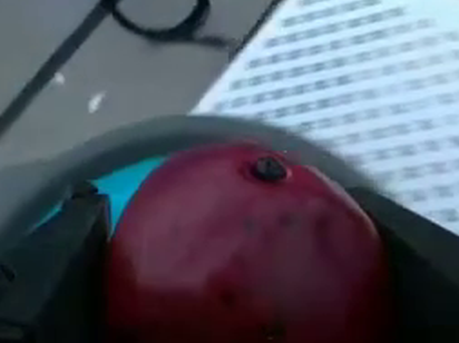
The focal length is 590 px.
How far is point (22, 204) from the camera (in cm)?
24.8
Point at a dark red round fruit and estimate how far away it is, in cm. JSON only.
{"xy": [249, 302], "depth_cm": 7.3}
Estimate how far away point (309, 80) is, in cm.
31.3
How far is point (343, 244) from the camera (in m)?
0.078
